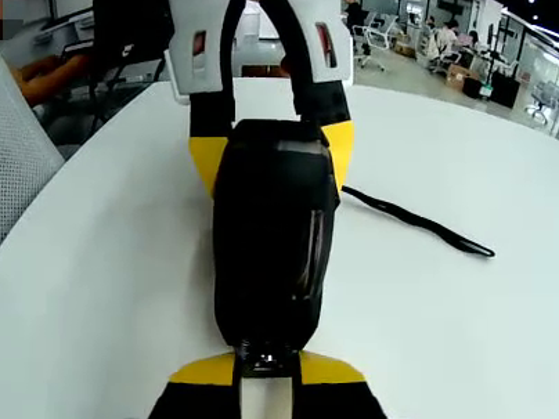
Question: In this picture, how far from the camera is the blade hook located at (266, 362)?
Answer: 0.103 metres.

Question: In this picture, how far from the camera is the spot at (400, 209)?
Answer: 0.206 metres.

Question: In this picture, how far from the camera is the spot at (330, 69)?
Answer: 0.138 metres.

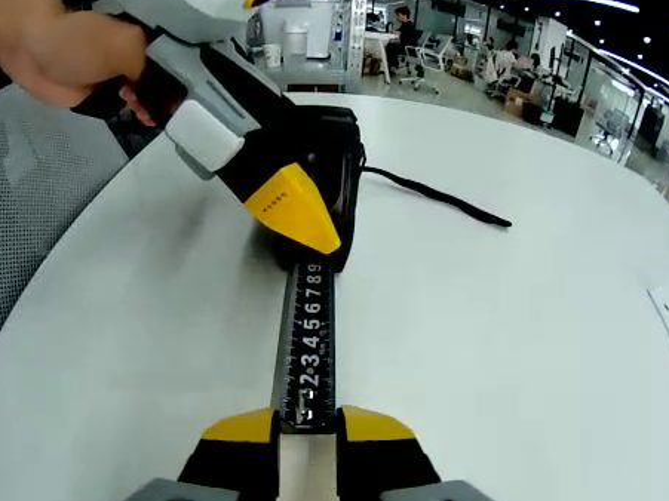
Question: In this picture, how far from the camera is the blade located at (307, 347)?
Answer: 0.140 metres.

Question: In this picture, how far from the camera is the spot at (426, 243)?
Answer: 0.221 metres.

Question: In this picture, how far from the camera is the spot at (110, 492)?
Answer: 0.080 metres.

